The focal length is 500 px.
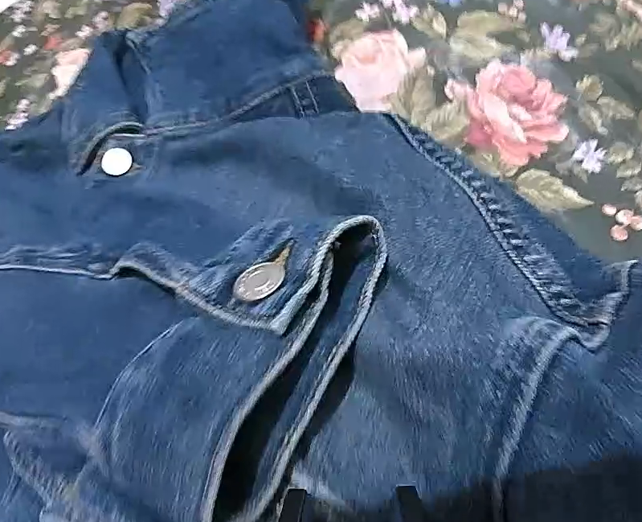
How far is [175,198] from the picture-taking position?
0.233m

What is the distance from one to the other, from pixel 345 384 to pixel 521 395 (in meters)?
0.053

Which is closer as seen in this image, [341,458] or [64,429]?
[341,458]

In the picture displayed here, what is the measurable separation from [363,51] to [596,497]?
8.84 inches

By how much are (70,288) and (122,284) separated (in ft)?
0.128

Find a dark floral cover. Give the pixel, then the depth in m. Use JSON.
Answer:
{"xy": [546, 31], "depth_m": 0.219}

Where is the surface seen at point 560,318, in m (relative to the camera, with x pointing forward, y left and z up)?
(0.142, -0.075, -0.015)

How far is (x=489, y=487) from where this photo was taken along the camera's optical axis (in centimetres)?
9.2

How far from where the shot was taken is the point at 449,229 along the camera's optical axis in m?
0.160

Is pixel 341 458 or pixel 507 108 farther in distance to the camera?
pixel 507 108

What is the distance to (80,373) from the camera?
7.03 inches

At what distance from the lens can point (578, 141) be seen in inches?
7.62

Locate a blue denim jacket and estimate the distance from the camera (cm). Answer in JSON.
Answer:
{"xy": [263, 330], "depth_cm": 13.3}

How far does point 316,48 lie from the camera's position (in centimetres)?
24.8

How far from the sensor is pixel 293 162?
203 mm

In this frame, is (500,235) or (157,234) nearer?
(500,235)

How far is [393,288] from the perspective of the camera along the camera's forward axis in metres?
0.151

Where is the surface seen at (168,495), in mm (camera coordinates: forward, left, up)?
(114, 41, -59)

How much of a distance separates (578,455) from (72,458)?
0.159 metres
